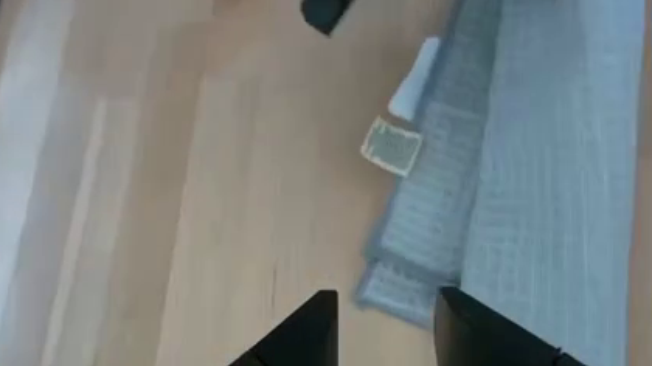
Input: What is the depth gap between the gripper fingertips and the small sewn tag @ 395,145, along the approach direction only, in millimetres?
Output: 188 mm.
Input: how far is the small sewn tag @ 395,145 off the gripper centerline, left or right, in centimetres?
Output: 2.3 cm to the right.
